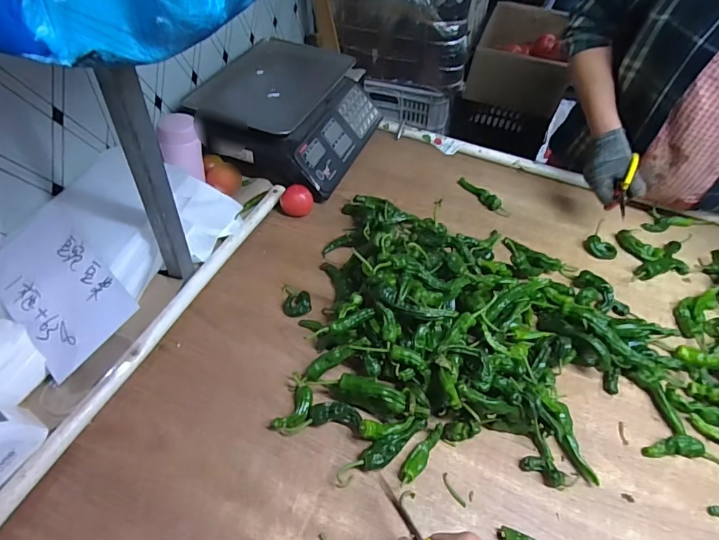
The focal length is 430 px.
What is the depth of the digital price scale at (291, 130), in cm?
91.0
